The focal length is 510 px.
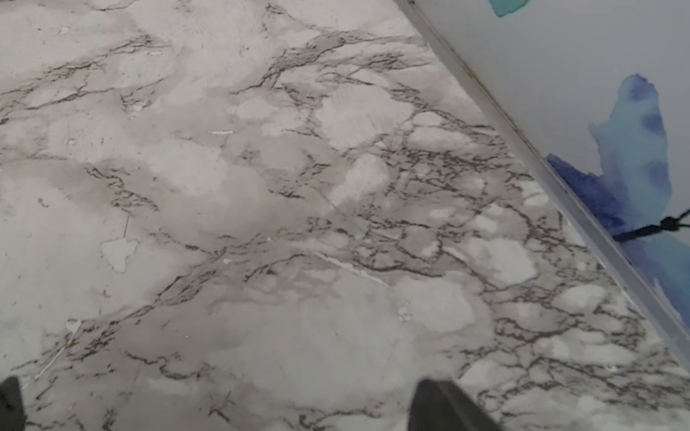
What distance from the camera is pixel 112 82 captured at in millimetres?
256

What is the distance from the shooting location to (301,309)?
0.736ft

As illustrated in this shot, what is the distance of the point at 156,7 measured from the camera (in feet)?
0.970

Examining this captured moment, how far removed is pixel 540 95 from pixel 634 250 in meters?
0.100

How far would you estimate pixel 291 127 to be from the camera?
0.273 metres

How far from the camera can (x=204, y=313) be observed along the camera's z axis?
21.0 centimetres

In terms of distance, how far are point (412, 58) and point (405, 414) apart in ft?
0.642

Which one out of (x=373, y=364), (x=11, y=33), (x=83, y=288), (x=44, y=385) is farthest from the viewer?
(x=11, y=33)

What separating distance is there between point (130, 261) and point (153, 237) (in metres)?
0.015

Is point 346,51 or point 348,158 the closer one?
point 348,158

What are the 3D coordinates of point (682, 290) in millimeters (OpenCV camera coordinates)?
(164, 31, 329)

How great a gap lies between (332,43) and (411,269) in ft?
0.470

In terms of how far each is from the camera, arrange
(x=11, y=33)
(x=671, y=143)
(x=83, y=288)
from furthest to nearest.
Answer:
(x=671, y=143) → (x=11, y=33) → (x=83, y=288)

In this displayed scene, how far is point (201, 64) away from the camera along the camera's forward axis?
0.919ft

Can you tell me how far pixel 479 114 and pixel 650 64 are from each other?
0.304 ft

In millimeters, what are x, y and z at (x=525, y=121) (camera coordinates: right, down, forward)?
(116, -63, 388)

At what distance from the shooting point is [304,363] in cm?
21.3

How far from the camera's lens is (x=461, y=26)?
41.5 centimetres

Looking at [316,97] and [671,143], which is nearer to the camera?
[316,97]

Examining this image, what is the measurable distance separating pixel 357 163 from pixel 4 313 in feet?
0.580

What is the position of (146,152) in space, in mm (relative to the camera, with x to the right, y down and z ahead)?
(-99, -28, 240)

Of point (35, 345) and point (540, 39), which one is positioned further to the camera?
point (540, 39)

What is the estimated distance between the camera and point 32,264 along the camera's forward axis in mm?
196
